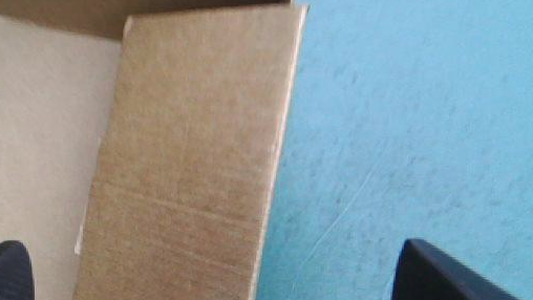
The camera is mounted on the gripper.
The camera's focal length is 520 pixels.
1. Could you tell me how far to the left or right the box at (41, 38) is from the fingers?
left: 10.2 centimetres
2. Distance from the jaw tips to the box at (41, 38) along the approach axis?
21.6 centimetres
